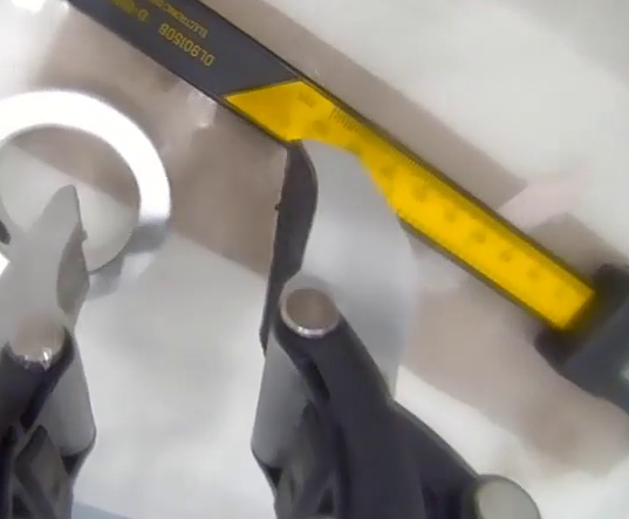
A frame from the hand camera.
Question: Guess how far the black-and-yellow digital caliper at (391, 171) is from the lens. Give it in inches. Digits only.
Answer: 5.4

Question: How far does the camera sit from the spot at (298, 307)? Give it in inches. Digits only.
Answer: 3.6

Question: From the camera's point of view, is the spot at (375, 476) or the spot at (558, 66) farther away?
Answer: spot at (558, 66)

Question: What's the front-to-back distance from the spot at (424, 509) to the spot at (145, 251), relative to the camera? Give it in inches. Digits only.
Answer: 1.8

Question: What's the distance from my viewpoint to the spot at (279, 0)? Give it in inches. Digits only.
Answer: 4.8

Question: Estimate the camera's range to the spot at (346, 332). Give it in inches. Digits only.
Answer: 3.5

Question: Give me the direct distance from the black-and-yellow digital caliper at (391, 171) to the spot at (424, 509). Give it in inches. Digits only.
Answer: 3.1

